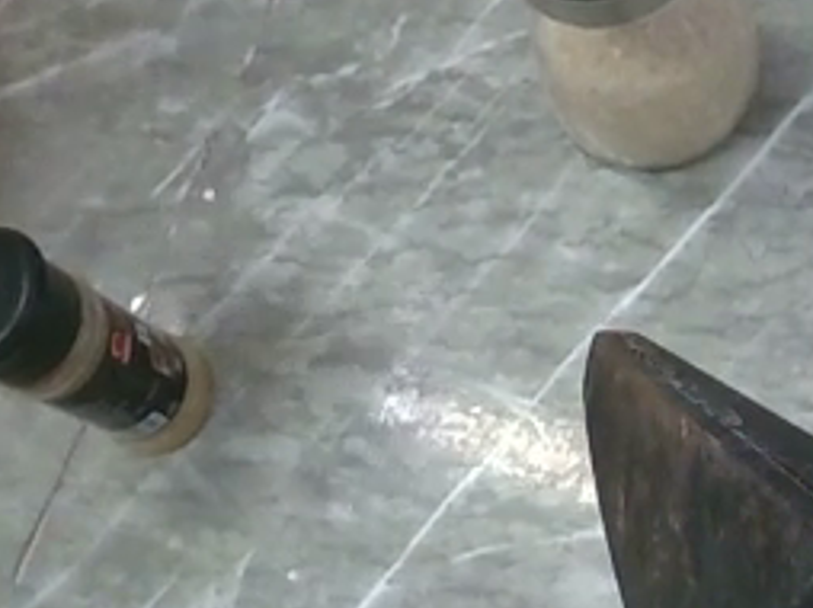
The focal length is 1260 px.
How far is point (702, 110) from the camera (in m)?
0.35
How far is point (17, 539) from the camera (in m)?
0.42
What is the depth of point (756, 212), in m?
0.36
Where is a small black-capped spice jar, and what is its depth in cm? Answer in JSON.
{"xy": [8, 318], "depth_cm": 32.7}
